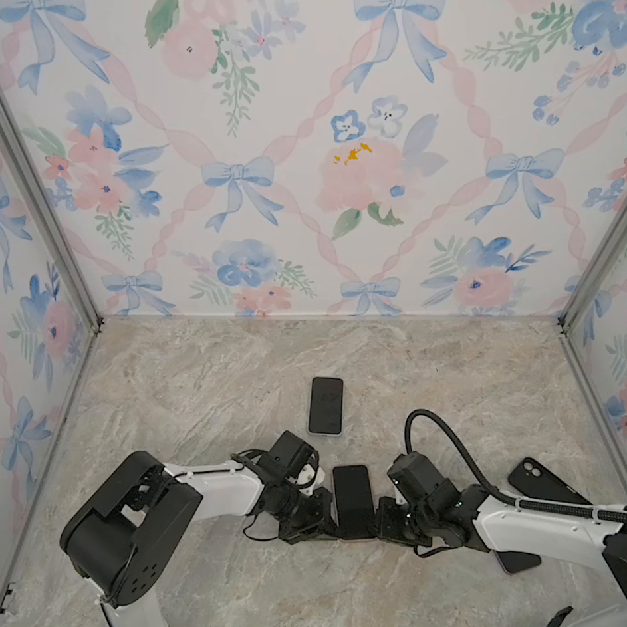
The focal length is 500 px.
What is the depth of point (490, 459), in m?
0.996
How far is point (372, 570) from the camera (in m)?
0.857
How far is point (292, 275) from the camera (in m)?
1.177
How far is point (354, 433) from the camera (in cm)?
103.0
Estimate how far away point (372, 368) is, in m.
1.147
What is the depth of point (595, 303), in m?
1.176
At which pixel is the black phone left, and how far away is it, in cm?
(326, 399), 107.3 cm
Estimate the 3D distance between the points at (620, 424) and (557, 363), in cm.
18.2
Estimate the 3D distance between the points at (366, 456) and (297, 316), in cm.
42.9
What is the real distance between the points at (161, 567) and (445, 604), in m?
0.541
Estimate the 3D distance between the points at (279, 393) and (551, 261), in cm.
69.1
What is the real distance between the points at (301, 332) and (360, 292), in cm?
17.5
